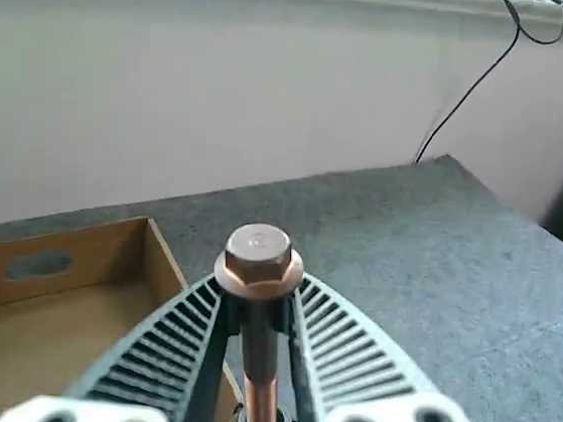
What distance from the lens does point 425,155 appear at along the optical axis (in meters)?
0.727

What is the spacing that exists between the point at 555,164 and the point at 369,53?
2.211 feet

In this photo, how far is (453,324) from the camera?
0.457 meters

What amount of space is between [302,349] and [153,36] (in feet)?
1.220

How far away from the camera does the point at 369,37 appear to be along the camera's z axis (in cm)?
52.1

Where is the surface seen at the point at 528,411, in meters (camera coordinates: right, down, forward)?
(0.208, 0.169, 0.390)

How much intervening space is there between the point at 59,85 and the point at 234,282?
34.6cm

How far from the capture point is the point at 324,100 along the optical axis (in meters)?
0.548

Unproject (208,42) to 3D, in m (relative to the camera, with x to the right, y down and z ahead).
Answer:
(-0.068, -0.159, 0.427)

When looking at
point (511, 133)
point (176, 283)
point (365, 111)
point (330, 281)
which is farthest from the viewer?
point (511, 133)

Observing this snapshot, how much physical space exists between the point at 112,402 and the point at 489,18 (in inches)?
26.35

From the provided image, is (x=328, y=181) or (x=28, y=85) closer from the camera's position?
(x=28, y=85)

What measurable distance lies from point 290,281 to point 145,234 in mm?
302

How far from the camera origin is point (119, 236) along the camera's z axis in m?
0.379

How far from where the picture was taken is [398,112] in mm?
630

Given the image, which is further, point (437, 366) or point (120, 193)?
point (120, 193)

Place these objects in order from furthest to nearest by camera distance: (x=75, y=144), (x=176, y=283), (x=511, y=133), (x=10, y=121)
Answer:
(x=511, y=133)
(x=75, y=144)
(x=10, y=121)
(x=176, y=283)

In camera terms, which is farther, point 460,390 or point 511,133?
point 511,133

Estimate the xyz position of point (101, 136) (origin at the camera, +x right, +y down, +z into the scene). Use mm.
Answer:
(-172, -71, 430)

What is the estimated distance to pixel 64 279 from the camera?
1.240ft

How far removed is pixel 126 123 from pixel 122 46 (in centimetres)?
7.5

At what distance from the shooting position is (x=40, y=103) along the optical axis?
1.255 ft

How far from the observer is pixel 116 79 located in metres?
0.403
